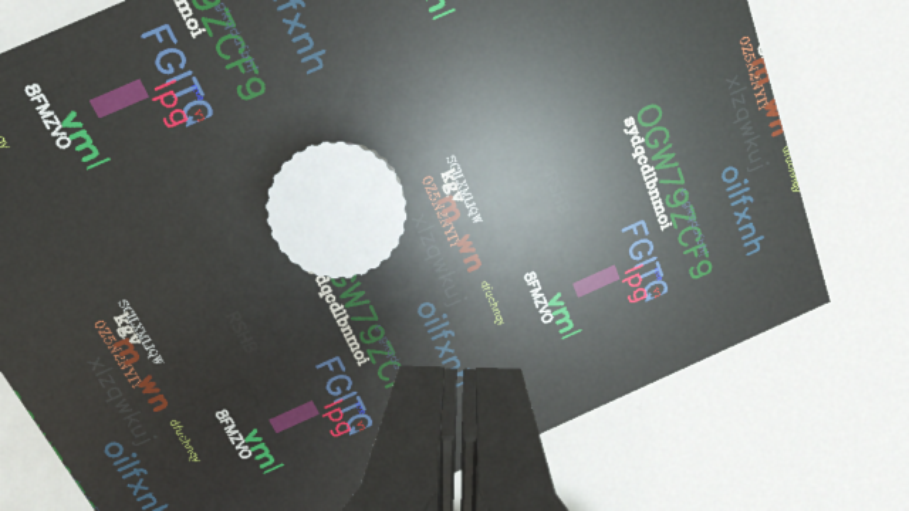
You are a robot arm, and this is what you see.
> How far left or right should I steer the arm to line up with the cap at pixel (337, 209)? Answer in centimeters.
3 cm to the left.
> For alignment with the spot at pixel (793, 500), how should the TCP move sideways and vertically in the tool frame? Answer in centimeters.
12 cm to the right / 9 cm down.
> Check: the book at pixel (517, 246) lies to the left of the end effector? Return a boolean.
False
> The book at pixel (517, 246) is how far from the camera? Answer in centimeters.
16 cm.
> how much further forward from fingertips to the cap at pixel (337, 209)
Answer in centimeters.
3 cm.
> to reach the spot at pixel (310, 193) the gripper should move how much each direction in its frame
Answer in centimeters.
3 cm to the left / 3 cm up / 3 cm forward.
> fingertips to the spot at pixel (567, 425), full move in tool frame pls
Answer in centimeters.
4 cm to the right / 6 cm down / 7 cm forward.
